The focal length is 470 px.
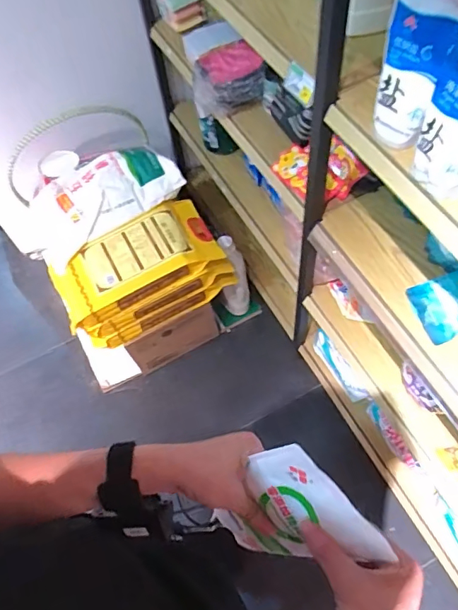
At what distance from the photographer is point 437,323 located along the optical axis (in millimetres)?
839

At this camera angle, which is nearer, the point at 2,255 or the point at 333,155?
the point at 333,155

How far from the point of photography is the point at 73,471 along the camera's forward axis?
0.409m

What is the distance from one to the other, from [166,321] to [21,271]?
0.777 meters

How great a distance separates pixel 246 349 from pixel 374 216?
0.775 meters

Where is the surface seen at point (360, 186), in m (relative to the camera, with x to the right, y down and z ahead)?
(0.287, -0.257, 1.034)

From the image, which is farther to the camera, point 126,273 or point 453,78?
point 126,273

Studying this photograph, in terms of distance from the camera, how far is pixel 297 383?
1574 mm

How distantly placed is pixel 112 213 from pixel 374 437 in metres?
0.988

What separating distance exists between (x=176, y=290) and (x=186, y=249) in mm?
122

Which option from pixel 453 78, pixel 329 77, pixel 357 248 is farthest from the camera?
pixel 357 248

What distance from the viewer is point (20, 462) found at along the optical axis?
41.4cm

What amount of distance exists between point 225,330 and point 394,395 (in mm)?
723

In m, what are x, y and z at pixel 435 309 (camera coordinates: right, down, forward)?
(0.378, 0.009, 0.852)

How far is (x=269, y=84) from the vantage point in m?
1.137

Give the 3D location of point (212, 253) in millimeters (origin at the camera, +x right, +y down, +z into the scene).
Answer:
(-46, -146, 1353)

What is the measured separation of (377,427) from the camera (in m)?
1.325

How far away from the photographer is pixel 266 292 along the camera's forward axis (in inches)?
66.25

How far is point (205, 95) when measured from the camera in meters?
1.151

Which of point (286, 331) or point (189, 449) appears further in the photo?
point (286, 331)

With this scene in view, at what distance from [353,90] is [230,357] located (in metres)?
1.064

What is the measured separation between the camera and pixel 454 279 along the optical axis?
87.2 cm

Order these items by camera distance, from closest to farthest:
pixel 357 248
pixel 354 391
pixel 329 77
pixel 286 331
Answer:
pixel 329 77
pixel 357 248
pixel 354 391
pixel 286 331
